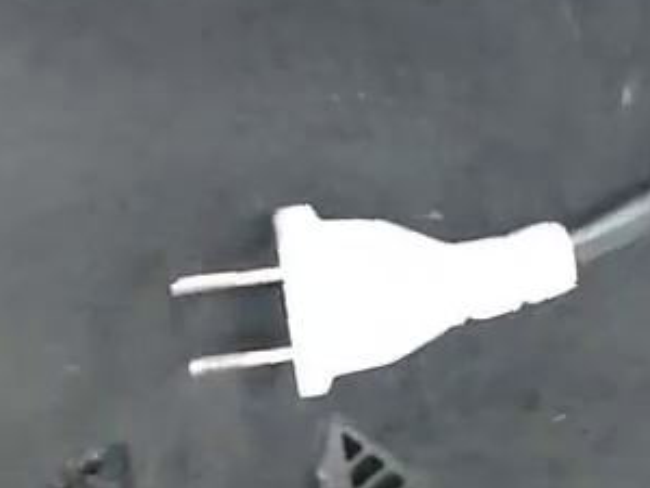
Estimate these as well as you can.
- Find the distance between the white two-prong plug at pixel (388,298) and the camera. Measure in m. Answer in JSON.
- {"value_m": 0.140}
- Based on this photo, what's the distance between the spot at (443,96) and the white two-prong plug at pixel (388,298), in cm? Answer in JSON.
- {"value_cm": 2.8}
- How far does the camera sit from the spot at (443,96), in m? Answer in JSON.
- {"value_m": 0.133}
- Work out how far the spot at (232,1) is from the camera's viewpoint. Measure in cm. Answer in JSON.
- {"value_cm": 12.4}
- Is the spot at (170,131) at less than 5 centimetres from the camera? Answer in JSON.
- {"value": false}
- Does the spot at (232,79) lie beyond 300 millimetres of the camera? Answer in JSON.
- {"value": false}
